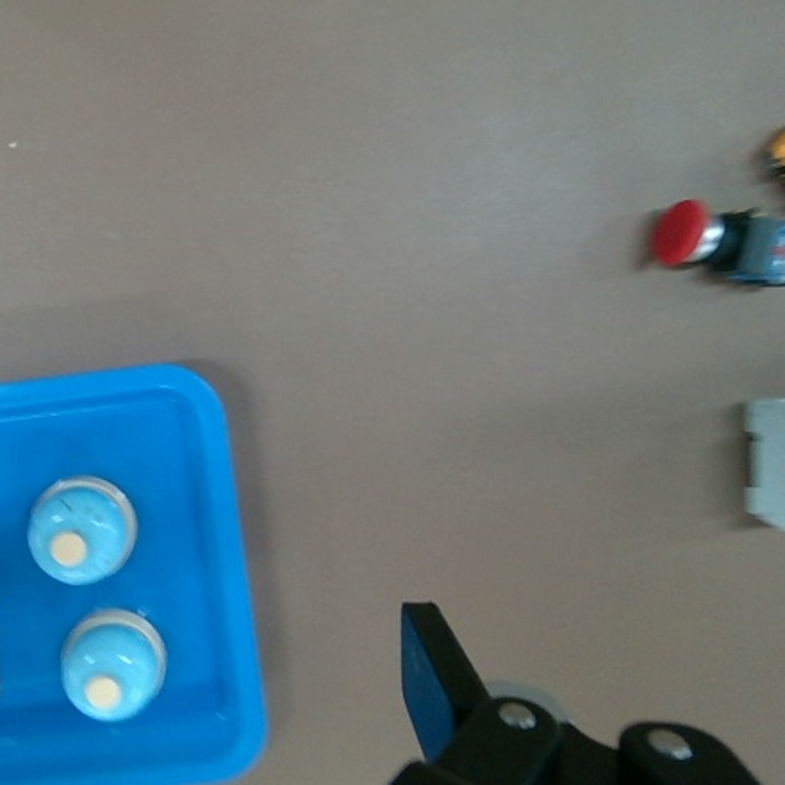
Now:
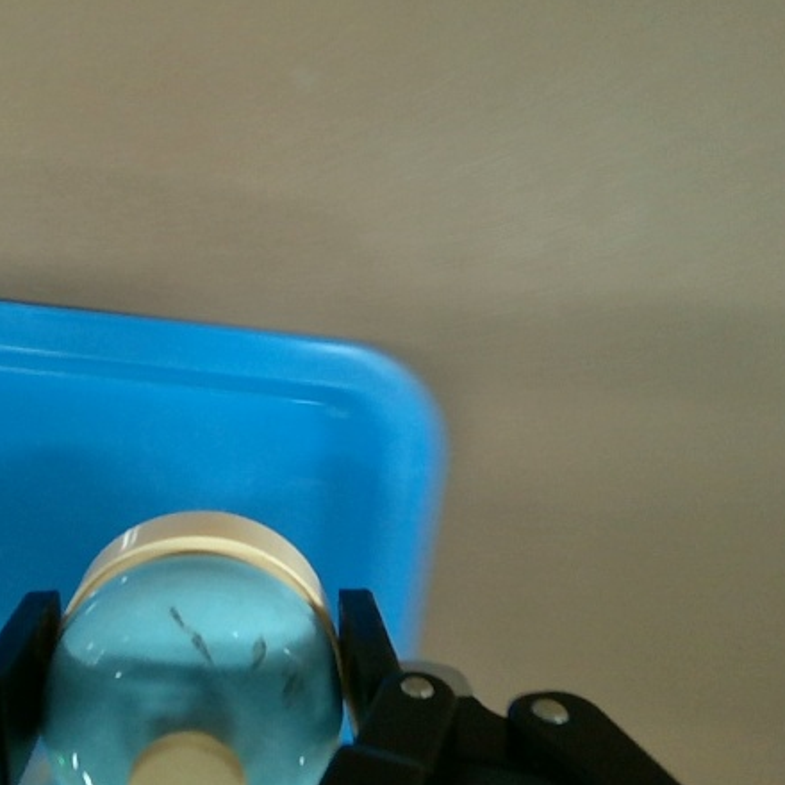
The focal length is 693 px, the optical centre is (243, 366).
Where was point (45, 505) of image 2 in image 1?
[41, 489]
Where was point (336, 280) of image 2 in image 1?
[164, 331]
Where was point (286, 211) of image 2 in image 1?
[127, 301]
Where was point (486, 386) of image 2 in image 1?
[264, 367]
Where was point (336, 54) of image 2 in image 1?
[131, 215]
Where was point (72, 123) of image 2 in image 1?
[7, 286]
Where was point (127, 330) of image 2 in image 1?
[50, 384]
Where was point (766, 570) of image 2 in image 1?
[468, 434]
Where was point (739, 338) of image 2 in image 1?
[403, 304]
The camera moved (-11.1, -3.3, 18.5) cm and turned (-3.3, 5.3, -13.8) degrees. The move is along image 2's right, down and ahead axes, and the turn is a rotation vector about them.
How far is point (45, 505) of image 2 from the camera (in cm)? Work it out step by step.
In image 1: (41, 489)
Lens distortion: small
Without the rotation = (41, 489) rotated by (3.3, -5.3, 13.8) degrees = (-48, 391)
Parallax in y = 391 - 505 = -114 px
Pixels from centre = 391 - 366 = 25 px
Depth = (focal length · move down - pixels from centre · move ahead) / parallax = (693 · (-3.3) - 25 · 18.5) / (-114) = (-2286.9 - 462.5) / (-114) = -2749.4 / (-114) = 24.1 cm
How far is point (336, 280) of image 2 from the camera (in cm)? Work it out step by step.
In image 1: (164, 331)
Lens distortion: small
Without the rotation = (164, 331) rotated by (3.3, -5.3, 13.8) degrees = (114, 264)
Parallax in x = 114 - 336 = -222 px
Pixels from centre = 114 - 243 = -129 px
Depth = (focal length · move right - pixels from centre · move ahead) / parallax = (693 · (-11.1) - (-129) · 18.5) / (-222) = (-7692.3 - (-2386.5)) / (-222) = -5305.8 / (-222) = 23.9 cm
